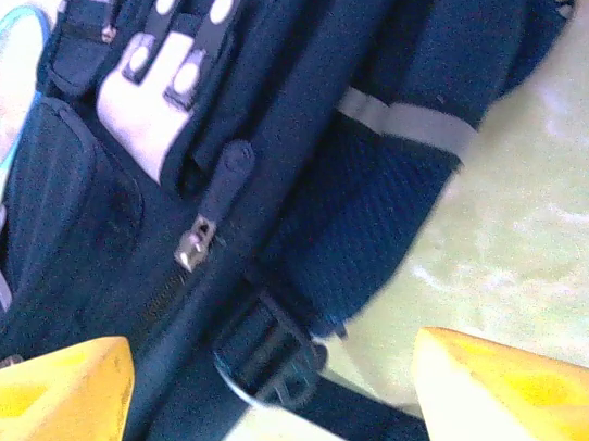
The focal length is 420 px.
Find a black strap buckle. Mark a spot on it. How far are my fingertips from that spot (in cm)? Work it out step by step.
Where the fingertips would meet: at (271, 352), depth: about 9.3 cm
Black strap buckle: at (268, 362), depth: about 14.7 cm
Forward = object depth - fingertip depth = 14.7 - 9.3 = 5.4 cm
Right of the fingertips: about 0.0 cm
Down from the fingertips: about 2.5 cm
Distance = sqrt(forward^2 + right^2 + down^2) = sqrt(5.4^2 + 0.0^2 + 2.5^2) = 6.0 cm
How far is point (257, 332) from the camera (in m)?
0.149
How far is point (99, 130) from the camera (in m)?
0.235
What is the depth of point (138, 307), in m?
0.159
